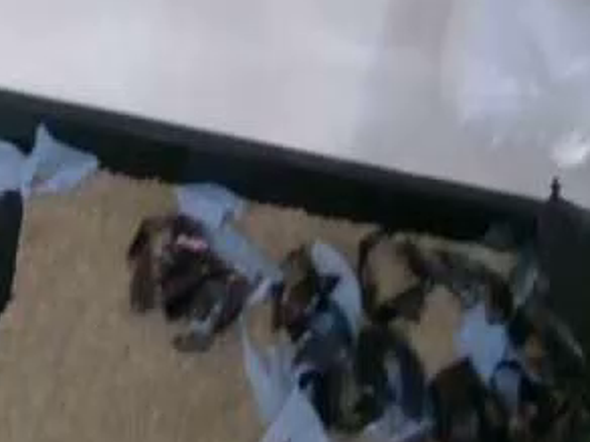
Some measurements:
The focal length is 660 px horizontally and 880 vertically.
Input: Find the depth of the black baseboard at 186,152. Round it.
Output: 19 inches
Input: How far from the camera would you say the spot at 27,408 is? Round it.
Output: 17 inches
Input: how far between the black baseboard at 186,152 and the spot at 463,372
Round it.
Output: 10 inches
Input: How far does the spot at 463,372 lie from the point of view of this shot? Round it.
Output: 20 inches
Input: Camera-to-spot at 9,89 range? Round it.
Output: 18 inches
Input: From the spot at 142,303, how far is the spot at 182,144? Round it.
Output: 4 inches
